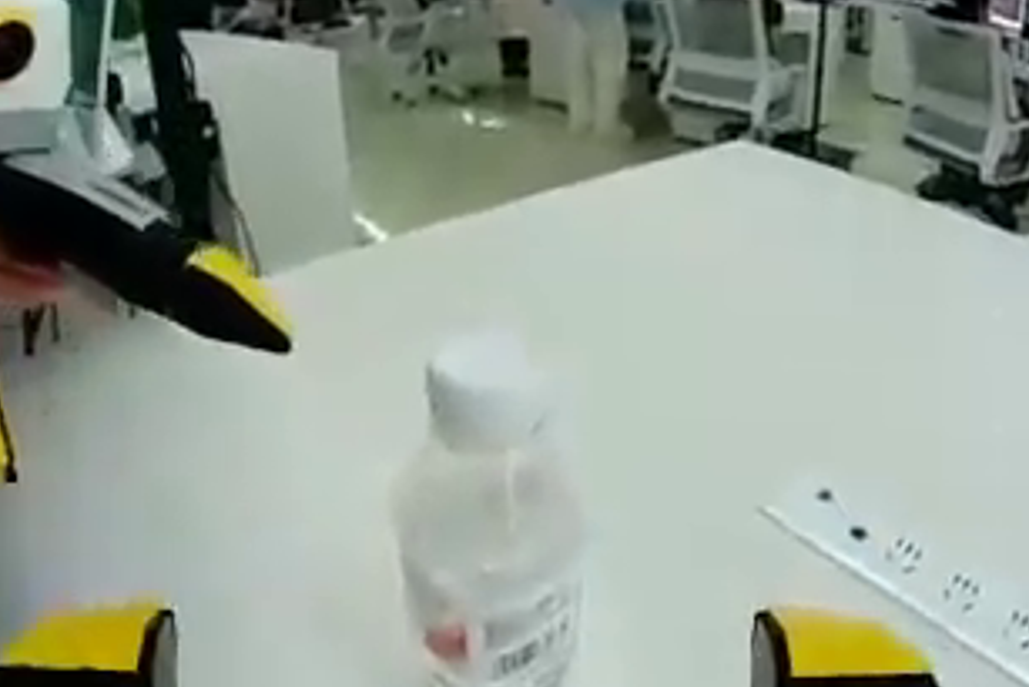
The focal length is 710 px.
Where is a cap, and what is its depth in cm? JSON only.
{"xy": [491, 397], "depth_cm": 17.5}
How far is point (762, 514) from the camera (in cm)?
34.7
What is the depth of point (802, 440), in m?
0.396
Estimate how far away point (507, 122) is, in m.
4.194
